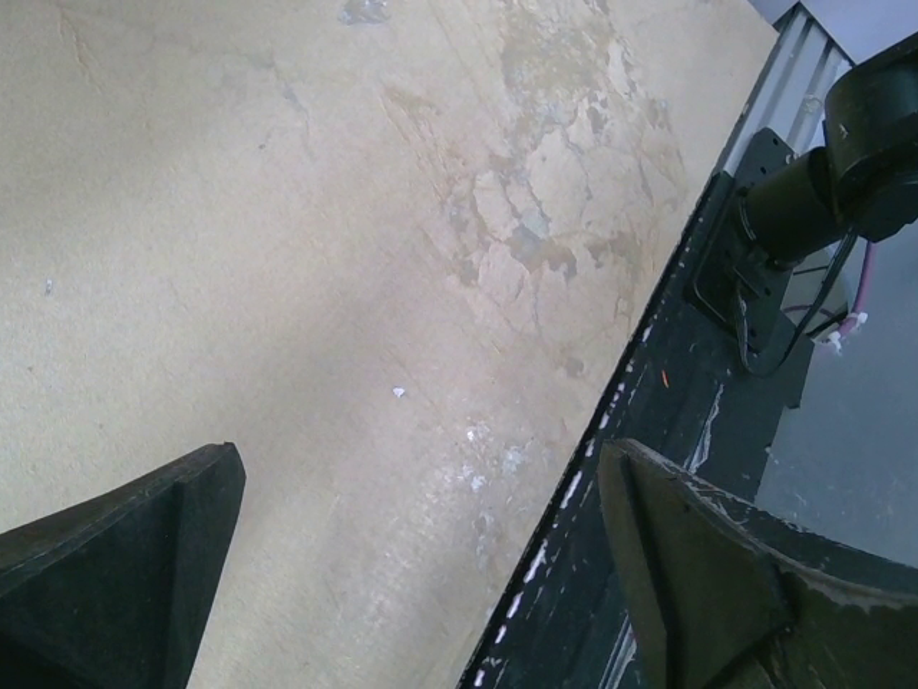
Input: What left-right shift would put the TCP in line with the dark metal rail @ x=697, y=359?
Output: right 161mm
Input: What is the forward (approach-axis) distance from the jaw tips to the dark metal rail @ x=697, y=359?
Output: 174mm
